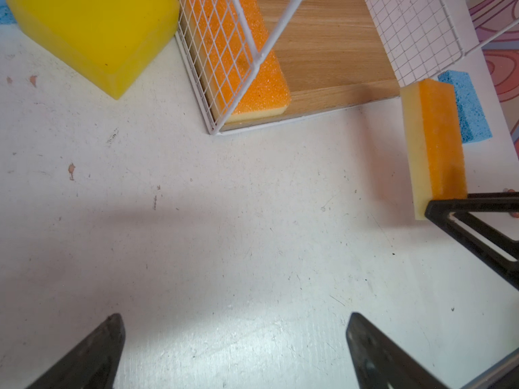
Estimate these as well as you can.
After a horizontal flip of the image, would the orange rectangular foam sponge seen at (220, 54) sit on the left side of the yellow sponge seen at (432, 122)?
No.
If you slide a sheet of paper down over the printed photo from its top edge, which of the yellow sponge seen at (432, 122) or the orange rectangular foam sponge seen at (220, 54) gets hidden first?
The orange rectangular foam sponge.
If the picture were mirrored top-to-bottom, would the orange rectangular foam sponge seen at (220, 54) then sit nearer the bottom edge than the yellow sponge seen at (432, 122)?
Yes.
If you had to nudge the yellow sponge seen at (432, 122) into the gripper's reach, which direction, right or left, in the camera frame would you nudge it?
Left.
